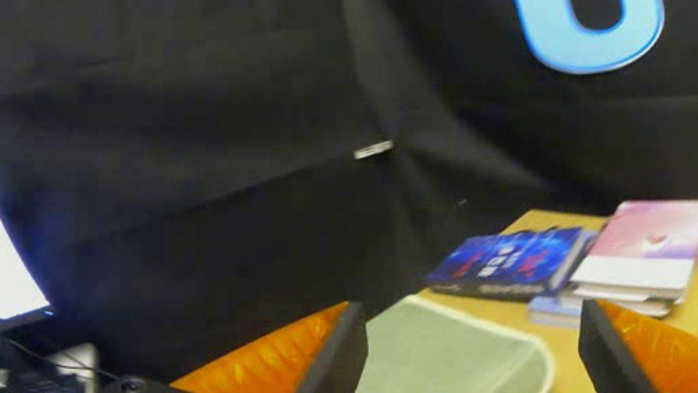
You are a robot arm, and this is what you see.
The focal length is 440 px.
Prompt: How much distance lies between the dark cloth wall @ (141, 76) and the blue-covered book @ (511, 261), point to point? Reply in plain English.
Response: That's roughly 0.928 m.

Prompt: Which is at a greater distance from the camera, the dark cloth wall @ (141, 76) or the blue-covered book @ (511, 261)? Reply in plain English.
Response: The dark cloth wall is farther.

Prompt: checking depth order, the spot at pixel (448, 240) or the spot at pixel (260, 39) nearer the camera? Reply in plain English.
Response: The spot at pixel (260, 39), it seems.

Prompt: What's the depth to the spot at pixel (187, 155)? Reply in plain English.
Response: 1.024 m.

Prompt: Tell me if the spot at pixel (538, 38) is farther away than the spot at pixel (324, 259). True or false?
Response: False.

Prompt: Measure the straight-line distance from the spot at pixel (187, 155) to the spot at pixel (648, 334). Reply in plain English.
Response: ~1.050 m

Prompt: How far does the spot at pixel (248, 47) lie from the point of view of this shot? Reply in plain English.
Response: 1.067 m from the camera.

Prompt: What's the distance to the spot at pixel (648, 334) from the camera position? Reply in plain English.
Response: Looks like 0.101 m.

